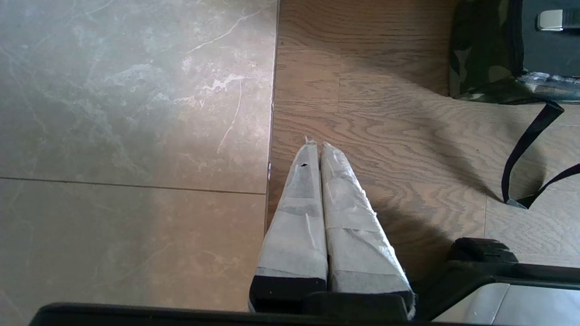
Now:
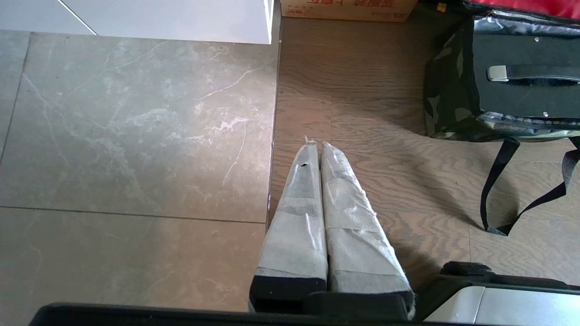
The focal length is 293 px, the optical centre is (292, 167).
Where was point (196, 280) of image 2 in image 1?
[194, 253]
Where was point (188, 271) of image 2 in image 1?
[185, 243]
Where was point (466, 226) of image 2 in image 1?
[483, 198]
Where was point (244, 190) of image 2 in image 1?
[241, 158]
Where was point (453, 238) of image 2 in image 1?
[468, 210]
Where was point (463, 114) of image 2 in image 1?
[499, 74]
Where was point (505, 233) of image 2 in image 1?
[526, 206]
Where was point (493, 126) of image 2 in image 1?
[534, 88]
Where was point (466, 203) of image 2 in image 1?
[486, 173]
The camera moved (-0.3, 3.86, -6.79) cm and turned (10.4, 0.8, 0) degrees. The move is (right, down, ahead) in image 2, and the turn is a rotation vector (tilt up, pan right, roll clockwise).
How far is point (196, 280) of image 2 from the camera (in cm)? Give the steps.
In image 1: (194, 253)
Lens distortion: small
Corrected for the turn = (194, 253) rotated by (-10.4, -0.8, 0) degrees = (182, 315)
Parallax in y = 315 - 280 = 35 px
Pixels from centre = 315 - 167 = 148 px
Depth = (focal length * move down - pixels from centre * move ahead) / parallax = (293 * 3.86 - 148 * (-6.79)) / 35 = (1130.98 - (-1004.92)) / 35 = 2135.9 / 35 = 61.0 cm
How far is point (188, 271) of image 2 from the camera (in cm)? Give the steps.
In image 1: (185, 243)
Lens distortion: small
Corrected for the turn = (185, 243) rotated by (-10.4, -0.8, 0) degrees = (173, 304)
Parallax in y = 304 - 271 = 33 px
Pixels from centre = 304 - 167 = 137 px
Depth = (focal length * move down - pixels from centre * move ahead) / parallax = (293 * 3.86 - 137 * (-6.79)) / 33 = (1130.98 - (-930.23)) / 33 = 2061.21 / 33 = 62.5 cm
